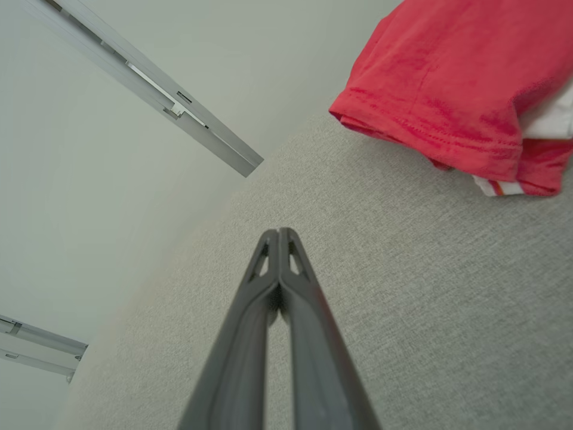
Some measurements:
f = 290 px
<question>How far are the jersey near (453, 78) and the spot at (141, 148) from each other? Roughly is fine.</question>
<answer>around 704 millimeters</answer>
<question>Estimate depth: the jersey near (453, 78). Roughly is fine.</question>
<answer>around 167 millimeters</answer>
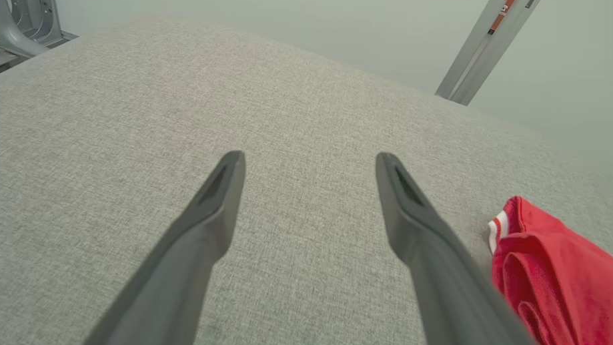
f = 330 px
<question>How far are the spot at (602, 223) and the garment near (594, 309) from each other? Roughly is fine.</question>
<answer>around 166 millimeters</answer>
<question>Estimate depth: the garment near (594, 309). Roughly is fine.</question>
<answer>around 178 millimeters</answer>
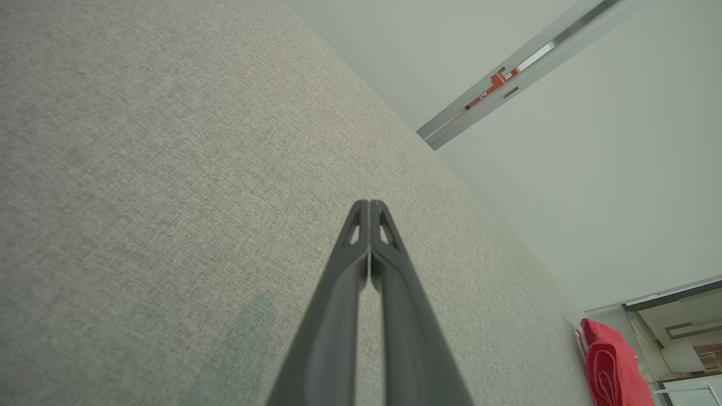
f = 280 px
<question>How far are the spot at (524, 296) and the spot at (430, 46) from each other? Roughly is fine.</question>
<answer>around 538 millimeters</answer>
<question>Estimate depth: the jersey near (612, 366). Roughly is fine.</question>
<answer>around 365 millimeters</answer>
